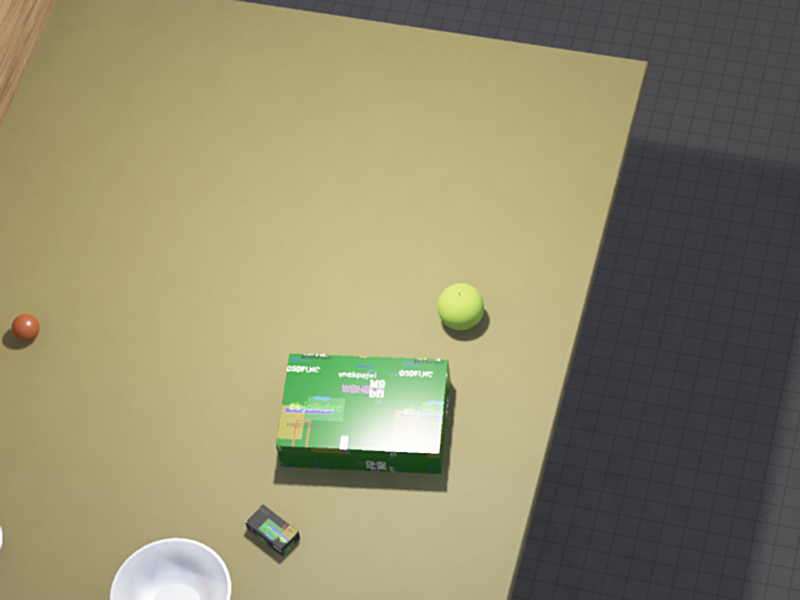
how far away is the ball @ x=25, y=327 from the camera in this shot
Use meters.
The depth is 3.31 metres.
Depth of the spot at pixel x=271, y=517 from the viewer (meters)?
Somewhere near 3.11 metres.
distance from camera to the box @ x=364, y=413 (meters)?
Depth: 3.15 metres.
